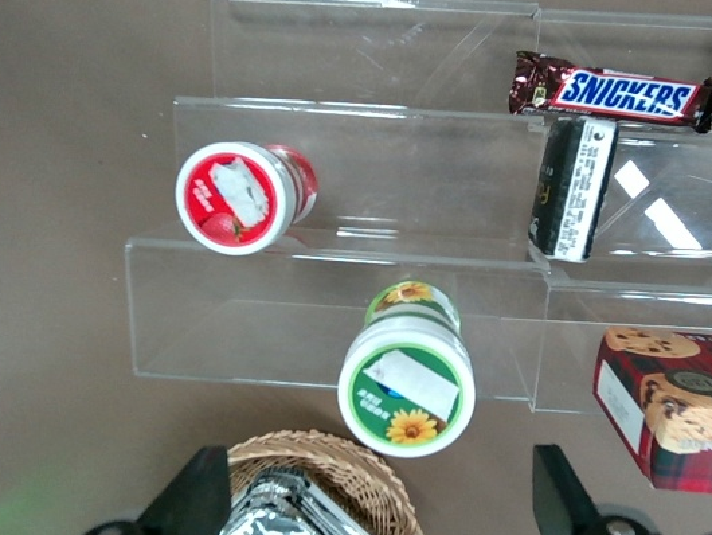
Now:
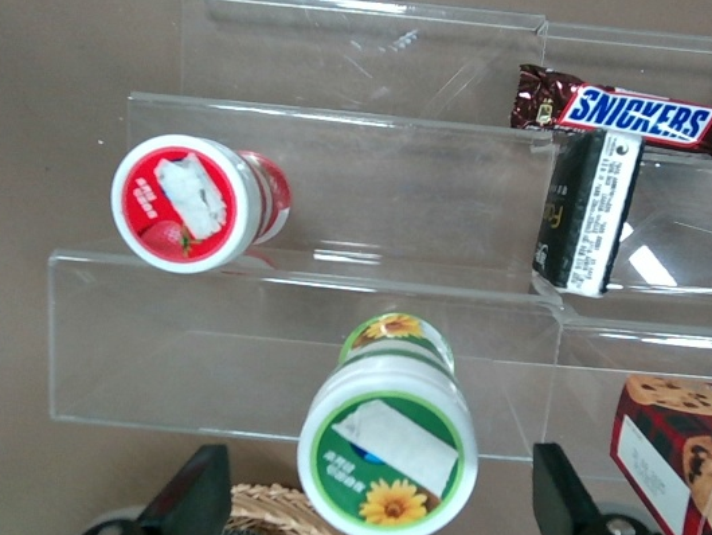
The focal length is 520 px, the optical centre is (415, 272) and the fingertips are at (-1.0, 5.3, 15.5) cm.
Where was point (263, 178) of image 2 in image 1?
[294, 169]
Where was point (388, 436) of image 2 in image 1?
[406, 377]
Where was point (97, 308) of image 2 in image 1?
[165, 284]
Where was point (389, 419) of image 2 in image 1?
[406, 364]
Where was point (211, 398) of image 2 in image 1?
[261, 355]
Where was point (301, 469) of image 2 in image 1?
[341, 404]
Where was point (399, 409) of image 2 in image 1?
[414, 357]
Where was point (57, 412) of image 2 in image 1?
[139, 369]
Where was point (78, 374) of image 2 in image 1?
[151, 338]
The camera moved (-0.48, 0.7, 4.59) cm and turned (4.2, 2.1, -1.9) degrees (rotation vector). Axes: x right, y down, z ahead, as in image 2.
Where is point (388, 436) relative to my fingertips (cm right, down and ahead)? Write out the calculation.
In image 1: (406, 377)
Lens distortion: small
With the camera's turn undone = (406, 377) rotated by (-4.2, -2.1, 1.9) degrees = (382, 417)
Shift in y = 417 − 436 = -19 px
Pixels from centre = 417 − 272 = 145 px
Depth = (focal length × move down − pixels from centre × move ahead) ÷ shift = (520 × 0.7 − 145 × 4.59) ÷ (-19) = (364 − 665.55) ÷ (-19) = -301.55 ÷ (-19) = 15.9 cm
Right of the camera = (x − centre x) × depth ÷ focal length = (388 − 415) × 15.9 ÷ 520 = -0.8 cm
Down from the camera = (y − centre y) × depth ÷ focal length = (436 − 272) × 15.9 ÷ 520 = 5.0 cm
Offset = (right, down, depth) − fingertips = (-0.8, 5.0, 15.9) − (-1.0, 5.3, 15.5) = (0.2, -0.3, 0.4) cm
Between the fingers? yes
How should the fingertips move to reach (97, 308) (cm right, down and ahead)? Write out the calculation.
In image 1: (165, 284)
Lens distortion: small
With the camera's turn undone = (165, 284) rotated by (-4.2, -2.1, 1.9) degrees = (139, 314)
Shift in x = 139 − 97 = 42 px
Pixels from centre = 139 − 415 = -276 px
Depth = (focal length × move right − pixels from centre × move ahead) ÷ shift = (520 × (-0.48) − (-276) × 4.59) ÷ 42 = (-249.6 − (-1266.84)) ÷ 42 = 1017.24 ÷ 42 = 24.2 cm
Right of the camera ≈ -15.0 cm
Down from the camera ≈ 1.7 cm
Offset = (right, down, depth) − fingertips = (-15.0, 1.7, 24.2) − (-1.0, 5.3, 15.5) = (-14.0, -3.6, 8.7) cm
Between the fingers? no
